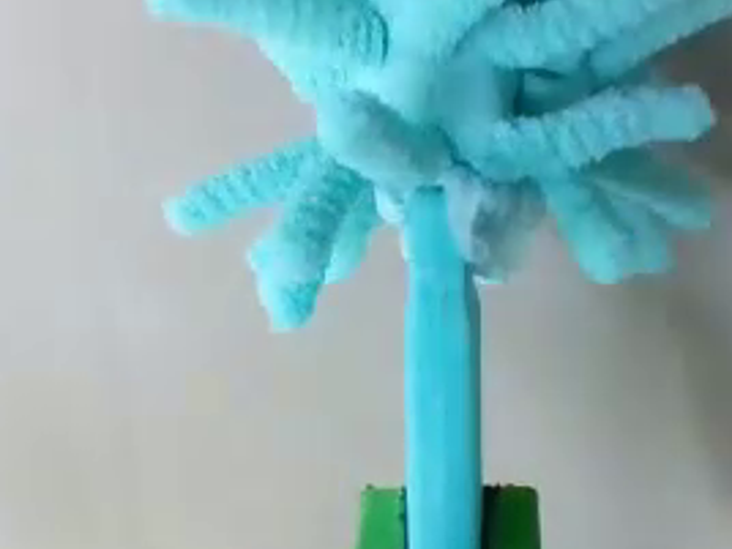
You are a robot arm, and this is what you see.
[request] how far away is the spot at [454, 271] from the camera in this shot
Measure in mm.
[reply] about 119 mm
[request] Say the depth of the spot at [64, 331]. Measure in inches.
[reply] about 12.9 in
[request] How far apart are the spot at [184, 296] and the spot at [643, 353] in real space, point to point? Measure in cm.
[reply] about 13.9 cm
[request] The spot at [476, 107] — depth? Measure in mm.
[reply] about 112 mm
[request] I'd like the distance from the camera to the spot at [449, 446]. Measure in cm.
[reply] about 12.1 cm
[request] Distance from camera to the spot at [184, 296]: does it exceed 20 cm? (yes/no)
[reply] yes
